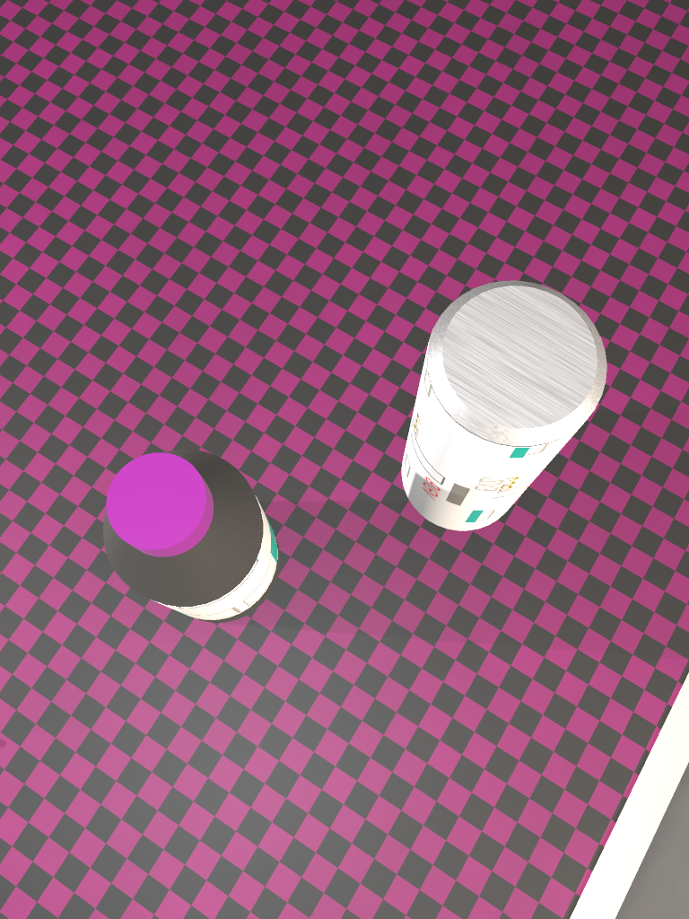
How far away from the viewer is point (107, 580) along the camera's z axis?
0.344 m

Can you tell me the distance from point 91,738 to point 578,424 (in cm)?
23.6

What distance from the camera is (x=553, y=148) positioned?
40.4 centimetres

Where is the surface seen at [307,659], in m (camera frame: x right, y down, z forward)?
(-0.016, 0.085, 0.333)

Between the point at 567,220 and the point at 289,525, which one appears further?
the point at 567,220

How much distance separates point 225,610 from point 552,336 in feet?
0.528

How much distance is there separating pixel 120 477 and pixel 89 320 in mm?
170

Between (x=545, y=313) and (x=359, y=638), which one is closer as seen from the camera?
(x=545, y=313)

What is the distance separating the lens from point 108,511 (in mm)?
233

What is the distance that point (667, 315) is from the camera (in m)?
0.377

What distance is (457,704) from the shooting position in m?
0.328

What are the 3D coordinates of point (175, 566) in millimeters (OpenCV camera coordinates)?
(-54, 34, 248)

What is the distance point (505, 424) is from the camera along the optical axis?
221mm

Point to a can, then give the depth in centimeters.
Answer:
(498,399), 22.3 centimeters

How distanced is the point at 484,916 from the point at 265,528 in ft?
0.579

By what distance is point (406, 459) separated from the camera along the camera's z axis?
31.9 cm

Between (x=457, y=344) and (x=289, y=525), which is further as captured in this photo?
(x=289, y=525)

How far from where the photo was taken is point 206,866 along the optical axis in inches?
12.26
